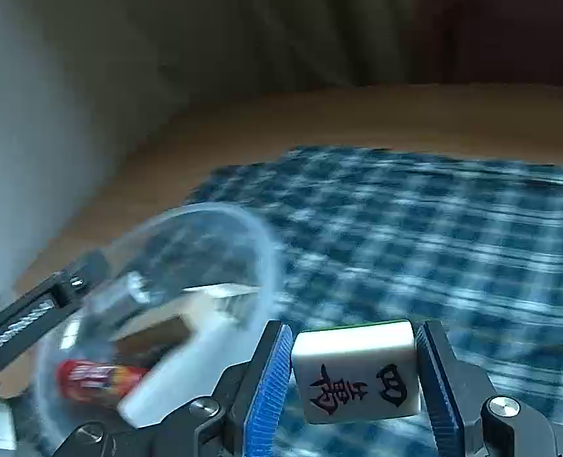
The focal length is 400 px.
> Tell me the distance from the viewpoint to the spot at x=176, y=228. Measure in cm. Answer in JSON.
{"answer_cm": 36.4}
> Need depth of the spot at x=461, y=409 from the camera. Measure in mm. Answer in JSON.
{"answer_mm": 73}
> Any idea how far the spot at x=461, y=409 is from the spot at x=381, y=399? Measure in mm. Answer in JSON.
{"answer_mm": 41}
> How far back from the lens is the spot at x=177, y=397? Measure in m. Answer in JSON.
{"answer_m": 0.206}
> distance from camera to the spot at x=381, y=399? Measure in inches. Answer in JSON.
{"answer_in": 4.4}
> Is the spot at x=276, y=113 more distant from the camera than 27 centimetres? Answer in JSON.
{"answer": true}
